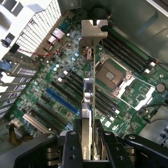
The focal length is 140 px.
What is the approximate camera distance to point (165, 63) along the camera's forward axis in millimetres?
312

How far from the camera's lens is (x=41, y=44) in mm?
290

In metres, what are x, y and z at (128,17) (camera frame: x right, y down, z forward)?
(0.082, -0.122, 0.257)

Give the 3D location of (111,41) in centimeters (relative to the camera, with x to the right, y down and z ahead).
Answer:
(6.3, -9.9, 32.6)

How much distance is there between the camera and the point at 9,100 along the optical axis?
288mm

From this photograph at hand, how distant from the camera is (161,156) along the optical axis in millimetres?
82

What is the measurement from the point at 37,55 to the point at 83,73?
113 mm

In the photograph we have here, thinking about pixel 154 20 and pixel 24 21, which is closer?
pixel 24 21

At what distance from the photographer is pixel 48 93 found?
32.7 centimetres

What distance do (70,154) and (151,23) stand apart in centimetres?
23.9

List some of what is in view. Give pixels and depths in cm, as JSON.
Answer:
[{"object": "gpu", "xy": [87, 101], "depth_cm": 15.4}, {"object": "CPU socket", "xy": [110, 74], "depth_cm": 32.9}]

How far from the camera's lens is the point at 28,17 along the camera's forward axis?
17.4 centimetres

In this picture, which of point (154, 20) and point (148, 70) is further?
point (148, 70)

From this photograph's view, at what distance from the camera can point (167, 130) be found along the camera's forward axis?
350 millimetres

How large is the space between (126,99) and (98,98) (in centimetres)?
6.6

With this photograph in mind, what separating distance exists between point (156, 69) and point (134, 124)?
0.464 feet

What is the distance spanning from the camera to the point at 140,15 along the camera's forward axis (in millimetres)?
232

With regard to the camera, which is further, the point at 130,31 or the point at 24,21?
the point at 130,31
